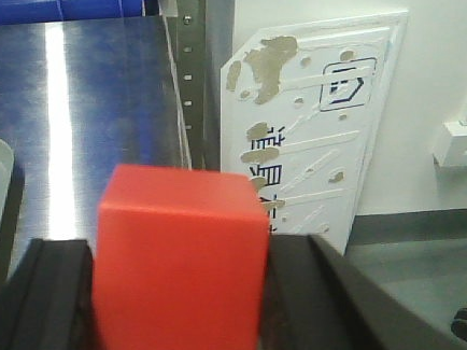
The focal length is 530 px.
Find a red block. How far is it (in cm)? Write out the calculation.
Position in the image: (180, 265)
Edges: (94, 262), (263, 276)
Apparent size = √((263 − 94)² + (276 − 262)²) = 170 px
True size ≈ 3.1 cm
Distance = focal length × true size / apparent size = 530 × 3.1 / 170 = 9.7 cm
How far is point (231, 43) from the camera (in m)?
0.85
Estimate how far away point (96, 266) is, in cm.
9.6
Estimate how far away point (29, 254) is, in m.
0.10
